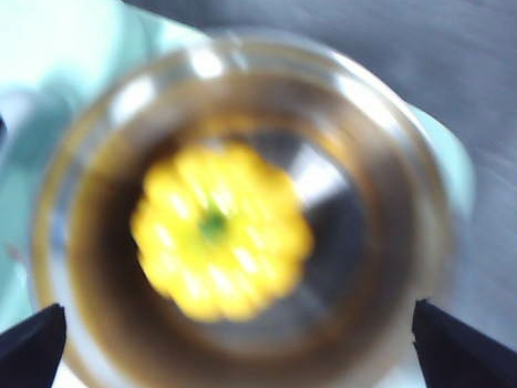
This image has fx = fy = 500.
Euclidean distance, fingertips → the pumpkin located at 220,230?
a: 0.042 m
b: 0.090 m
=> b: 0.090 m
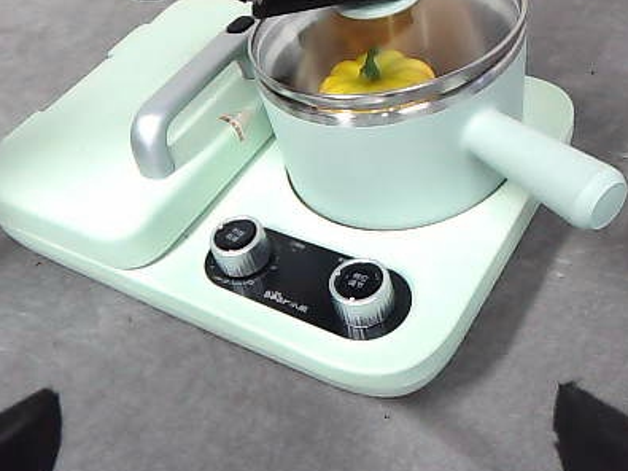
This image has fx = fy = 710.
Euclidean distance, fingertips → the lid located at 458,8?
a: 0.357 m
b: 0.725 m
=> a: 0.357 m
